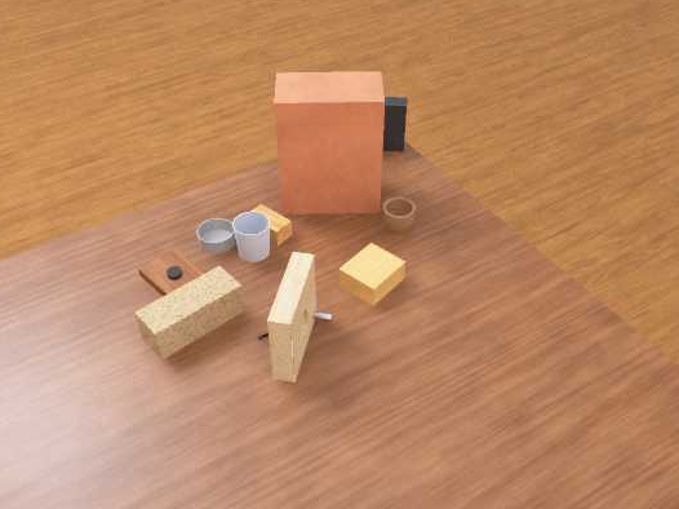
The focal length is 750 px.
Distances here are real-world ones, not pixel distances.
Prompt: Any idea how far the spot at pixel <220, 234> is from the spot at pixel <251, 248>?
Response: Around 8.0 cm.

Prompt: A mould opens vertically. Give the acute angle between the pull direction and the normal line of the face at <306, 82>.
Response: Around 0 deg.

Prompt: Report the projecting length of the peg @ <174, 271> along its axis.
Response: Around 0.7 cm.

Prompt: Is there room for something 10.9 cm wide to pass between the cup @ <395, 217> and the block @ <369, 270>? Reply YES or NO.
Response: NO.

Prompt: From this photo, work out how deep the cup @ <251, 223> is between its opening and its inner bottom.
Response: Around 4.8 cm.

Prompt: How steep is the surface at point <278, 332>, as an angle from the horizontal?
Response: Around 90 deg.

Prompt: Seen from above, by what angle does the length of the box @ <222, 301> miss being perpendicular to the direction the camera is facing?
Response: Around 41 deg.

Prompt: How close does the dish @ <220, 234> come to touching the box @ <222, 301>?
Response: Around 7.4 cm.

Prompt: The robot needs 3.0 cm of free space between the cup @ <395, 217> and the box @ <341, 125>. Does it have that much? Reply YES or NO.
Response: NO.

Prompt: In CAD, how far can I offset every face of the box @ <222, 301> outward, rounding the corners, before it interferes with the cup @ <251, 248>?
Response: Around 6.0 cm.

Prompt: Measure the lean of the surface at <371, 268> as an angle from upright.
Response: Around 90 deg.

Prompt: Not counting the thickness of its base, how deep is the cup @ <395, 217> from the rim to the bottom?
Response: Around 3.3 cm.

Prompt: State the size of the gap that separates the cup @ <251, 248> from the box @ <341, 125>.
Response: Around 6.2 cm.

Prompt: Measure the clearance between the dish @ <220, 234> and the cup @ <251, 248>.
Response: Around 0.8 cm.

